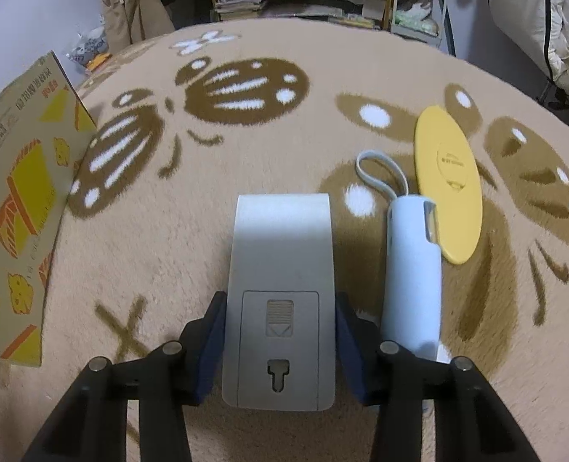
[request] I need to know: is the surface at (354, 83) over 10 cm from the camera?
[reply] Yes.
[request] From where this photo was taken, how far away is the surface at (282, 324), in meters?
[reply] 0.098 m.
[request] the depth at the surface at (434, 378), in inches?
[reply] 2.4 in.
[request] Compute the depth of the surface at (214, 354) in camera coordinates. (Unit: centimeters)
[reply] 8.1 cm.
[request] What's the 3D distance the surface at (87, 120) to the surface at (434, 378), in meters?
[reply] 0.322 m.
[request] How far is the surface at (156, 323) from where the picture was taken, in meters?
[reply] 0.122 m.
